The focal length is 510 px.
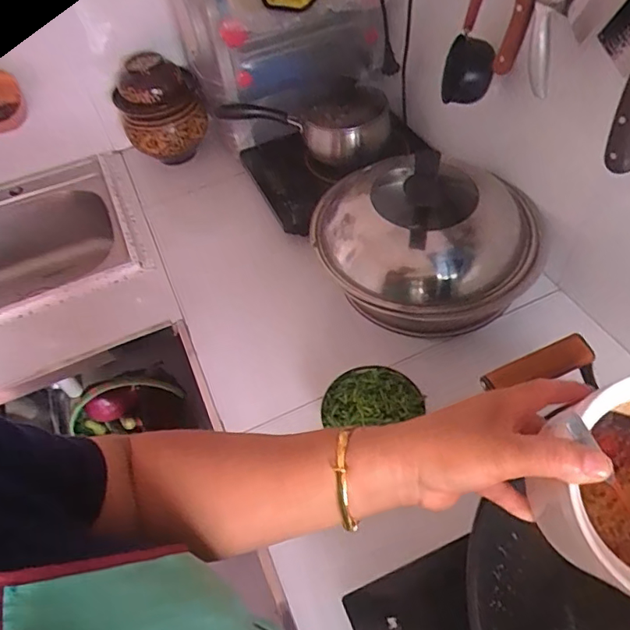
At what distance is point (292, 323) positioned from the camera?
5.231 feet

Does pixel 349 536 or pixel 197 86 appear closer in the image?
pixel 349 536

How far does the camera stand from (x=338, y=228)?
86.2 cm

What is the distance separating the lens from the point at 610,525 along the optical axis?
320mm

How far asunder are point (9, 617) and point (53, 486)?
5.36 inches

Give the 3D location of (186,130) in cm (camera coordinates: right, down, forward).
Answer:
(-28.7, -41.2, 115.1)

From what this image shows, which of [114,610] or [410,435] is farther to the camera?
[410,435]

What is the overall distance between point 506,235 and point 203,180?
2.239 ft

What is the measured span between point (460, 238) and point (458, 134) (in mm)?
187

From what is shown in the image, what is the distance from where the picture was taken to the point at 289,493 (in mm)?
312

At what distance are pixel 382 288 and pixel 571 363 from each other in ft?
1.286

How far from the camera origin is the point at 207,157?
46.25 inches

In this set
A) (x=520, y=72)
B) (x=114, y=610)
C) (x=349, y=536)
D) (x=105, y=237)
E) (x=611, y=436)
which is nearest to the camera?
(x=114, y=610)

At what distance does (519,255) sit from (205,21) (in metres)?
0.795

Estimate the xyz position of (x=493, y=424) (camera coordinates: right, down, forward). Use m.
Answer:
(0.104, 0.064, 0.300)

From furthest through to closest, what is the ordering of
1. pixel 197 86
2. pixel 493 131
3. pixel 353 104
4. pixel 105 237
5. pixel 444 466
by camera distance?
pixel 105 237, pixel 197 86, pixel 353 104, pixel 493 131, pixel 444 466

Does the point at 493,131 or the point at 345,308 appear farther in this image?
the point at 345,308

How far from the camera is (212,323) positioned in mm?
1712

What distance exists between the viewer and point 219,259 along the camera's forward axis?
1454 mm

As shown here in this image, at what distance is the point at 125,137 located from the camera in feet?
4.027

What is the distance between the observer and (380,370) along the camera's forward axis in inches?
28.25

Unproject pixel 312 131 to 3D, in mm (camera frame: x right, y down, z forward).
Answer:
(-5, -355, 996)

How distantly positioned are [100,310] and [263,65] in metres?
1.013
